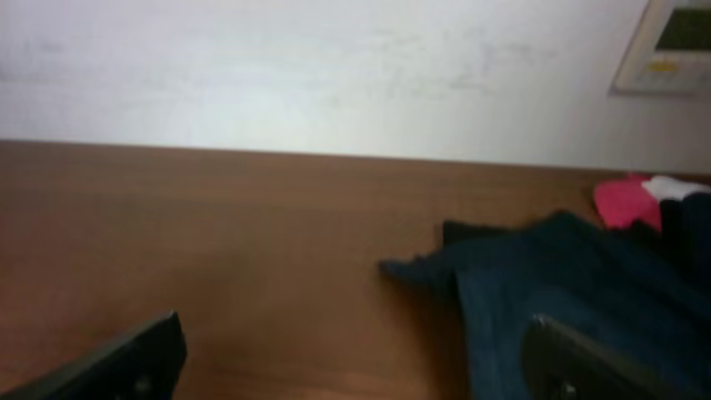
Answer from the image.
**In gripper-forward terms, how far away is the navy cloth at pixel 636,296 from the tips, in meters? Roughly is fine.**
Looks like 0.21m.

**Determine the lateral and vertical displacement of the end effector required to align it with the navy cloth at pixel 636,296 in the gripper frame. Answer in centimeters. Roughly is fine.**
Move 28cm right and 17cm down.

